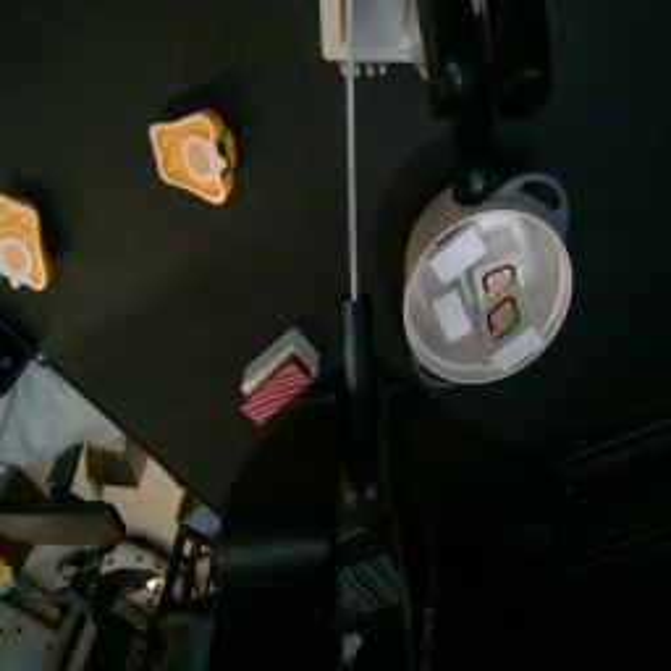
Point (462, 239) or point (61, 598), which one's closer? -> point (462, 239)
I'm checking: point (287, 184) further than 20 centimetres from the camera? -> yes
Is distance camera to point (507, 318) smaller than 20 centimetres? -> no
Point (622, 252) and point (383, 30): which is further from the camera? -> point (622, 252)
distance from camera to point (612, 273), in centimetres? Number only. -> 33.8
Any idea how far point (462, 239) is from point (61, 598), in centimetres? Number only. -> 254.8
